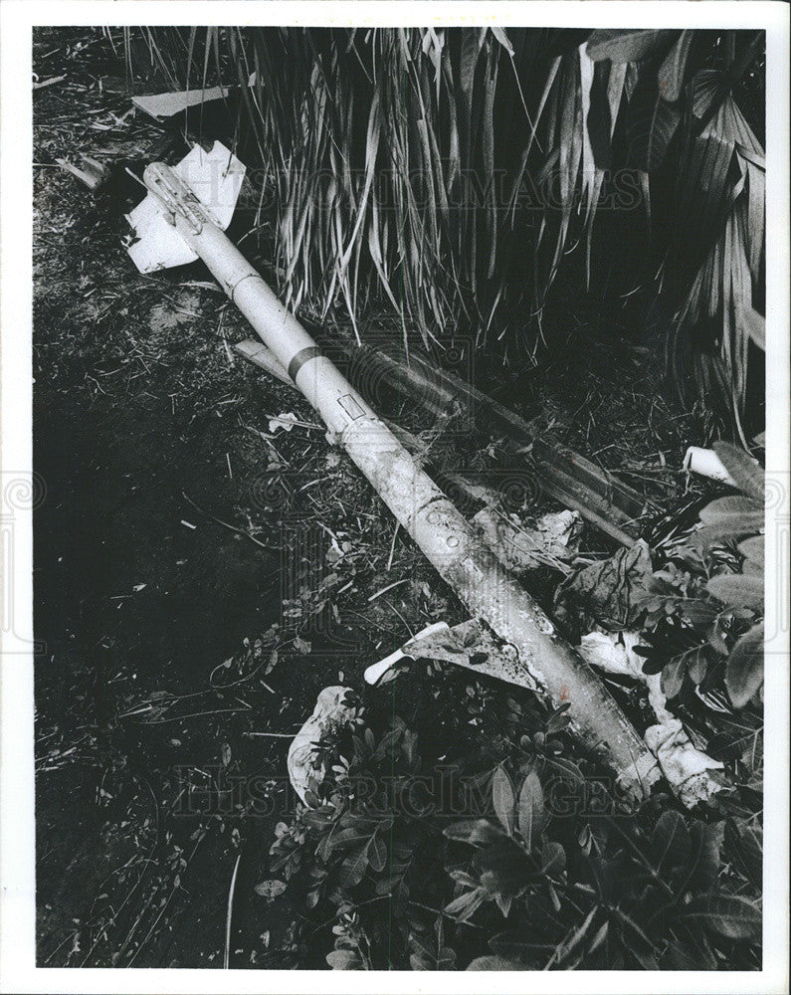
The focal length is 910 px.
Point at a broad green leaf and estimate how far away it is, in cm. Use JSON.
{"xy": [627, 44], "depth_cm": 240.9}
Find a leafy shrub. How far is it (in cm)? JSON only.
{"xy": [510, 856], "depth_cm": 236.4}
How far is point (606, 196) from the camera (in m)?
2.434
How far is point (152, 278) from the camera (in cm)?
247.1
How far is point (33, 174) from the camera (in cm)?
245.9
